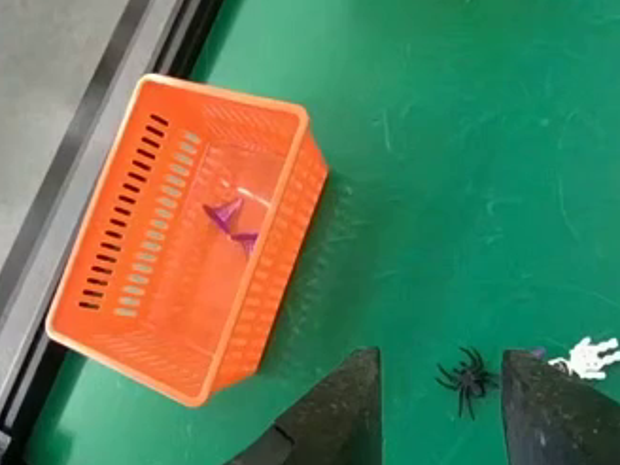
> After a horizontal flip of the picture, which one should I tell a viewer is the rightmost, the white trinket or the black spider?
The black spider
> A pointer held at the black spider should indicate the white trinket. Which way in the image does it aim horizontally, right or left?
Right
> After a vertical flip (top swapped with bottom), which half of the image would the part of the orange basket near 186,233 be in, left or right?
Left
